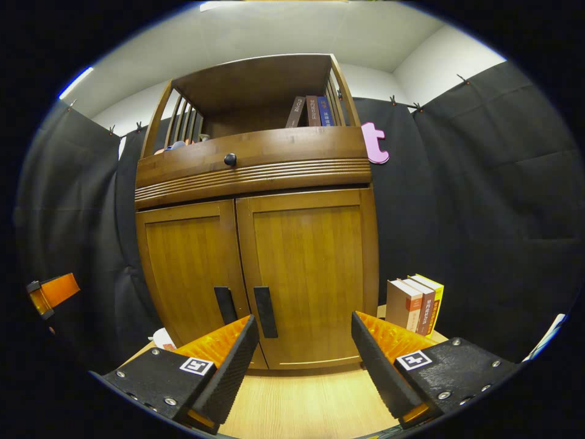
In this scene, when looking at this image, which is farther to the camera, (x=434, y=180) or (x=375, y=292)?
(x=434, y=180)

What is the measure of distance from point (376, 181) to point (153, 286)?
1.075 m

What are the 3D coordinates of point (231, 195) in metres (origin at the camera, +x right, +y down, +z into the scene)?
(-0.123, -0.055, 0.378)

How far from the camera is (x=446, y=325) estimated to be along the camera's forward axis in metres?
0.717

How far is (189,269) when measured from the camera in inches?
14.45

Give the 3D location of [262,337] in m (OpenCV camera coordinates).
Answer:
(-0.072, 0.309, 0.370)

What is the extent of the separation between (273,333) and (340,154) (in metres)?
0.452

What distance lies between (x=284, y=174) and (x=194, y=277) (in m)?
0.313

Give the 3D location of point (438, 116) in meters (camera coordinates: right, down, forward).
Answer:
(0.923, -0.768, 0.803)

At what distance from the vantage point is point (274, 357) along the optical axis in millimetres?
373

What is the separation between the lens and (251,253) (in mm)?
368

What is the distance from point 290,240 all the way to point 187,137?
753 mm

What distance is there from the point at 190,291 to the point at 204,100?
845 mm

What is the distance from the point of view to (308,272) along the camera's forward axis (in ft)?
1.205

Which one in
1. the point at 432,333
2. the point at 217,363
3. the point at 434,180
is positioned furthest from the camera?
the point at 434,180

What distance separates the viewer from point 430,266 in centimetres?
89.7

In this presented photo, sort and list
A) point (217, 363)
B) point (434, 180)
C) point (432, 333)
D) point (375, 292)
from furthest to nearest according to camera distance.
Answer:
point (434, 180), point (432, 333), point (375, 292), point (217, 363)

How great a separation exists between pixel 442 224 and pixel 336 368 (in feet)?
3.332

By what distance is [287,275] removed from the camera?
1.208 feet

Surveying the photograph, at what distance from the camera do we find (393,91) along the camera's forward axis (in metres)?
1.080

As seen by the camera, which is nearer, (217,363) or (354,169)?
(217,363)

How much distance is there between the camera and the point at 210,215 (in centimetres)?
36.9

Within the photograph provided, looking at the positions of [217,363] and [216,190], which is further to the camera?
[216,190]
